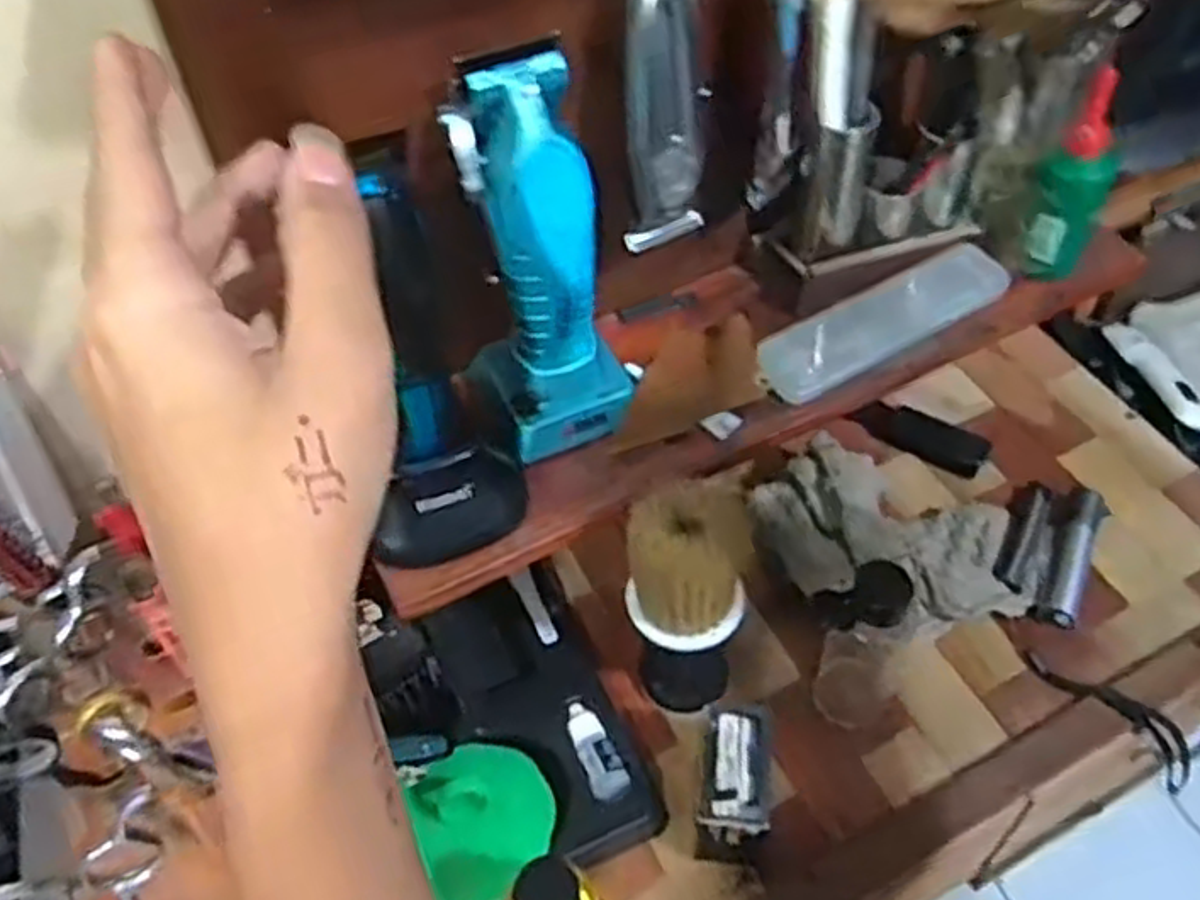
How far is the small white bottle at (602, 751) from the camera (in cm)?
50.7
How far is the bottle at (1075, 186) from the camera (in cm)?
55.5
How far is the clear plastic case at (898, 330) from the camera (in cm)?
55.7
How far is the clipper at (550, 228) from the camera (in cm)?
45.8
